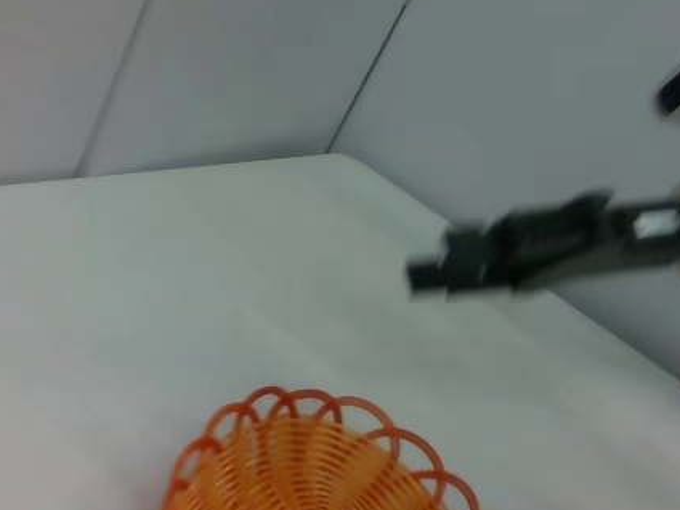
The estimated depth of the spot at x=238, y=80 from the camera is 72.6cm.
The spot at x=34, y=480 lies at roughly 37.5cm from the camera.
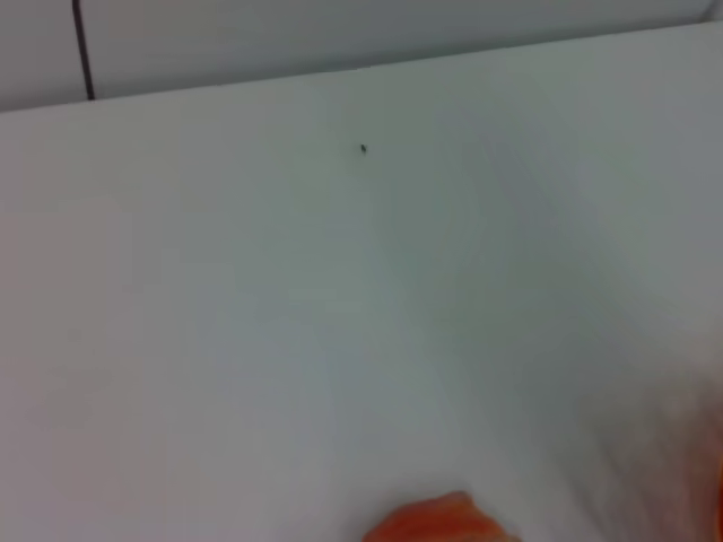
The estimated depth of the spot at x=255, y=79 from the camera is 36.0cm.
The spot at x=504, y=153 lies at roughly 36.4cm from the camera.
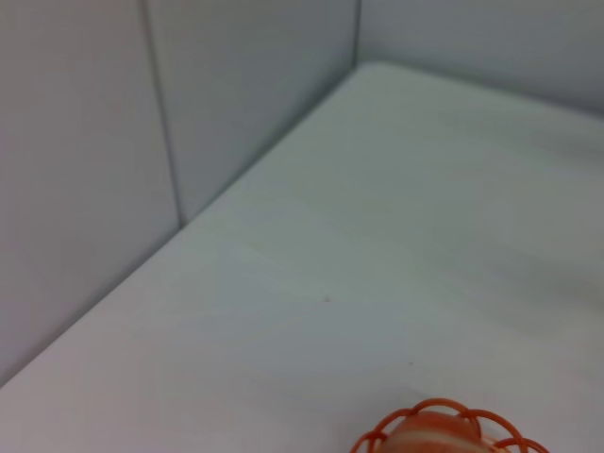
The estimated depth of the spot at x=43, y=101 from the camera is 32.4cm.
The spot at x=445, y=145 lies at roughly 59.8cm from the camera.
